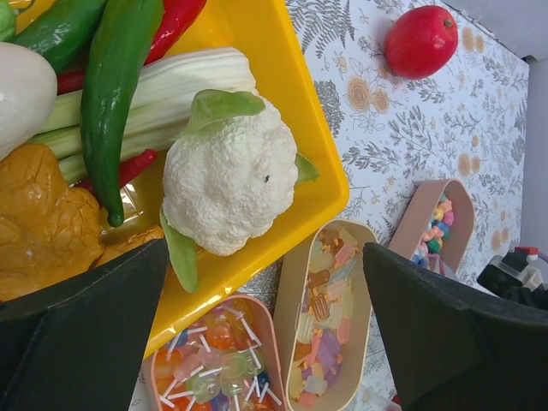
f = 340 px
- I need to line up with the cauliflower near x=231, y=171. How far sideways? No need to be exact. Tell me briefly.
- Should be 0.02m to the left.
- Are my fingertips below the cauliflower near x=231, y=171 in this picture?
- Yes.
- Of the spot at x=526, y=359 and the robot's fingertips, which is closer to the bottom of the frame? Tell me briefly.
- The spot at x=526, y=359 is nearer the bottom of the frame than the robot's fingertips.
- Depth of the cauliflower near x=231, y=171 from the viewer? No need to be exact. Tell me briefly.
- Estimated at 0.21m.
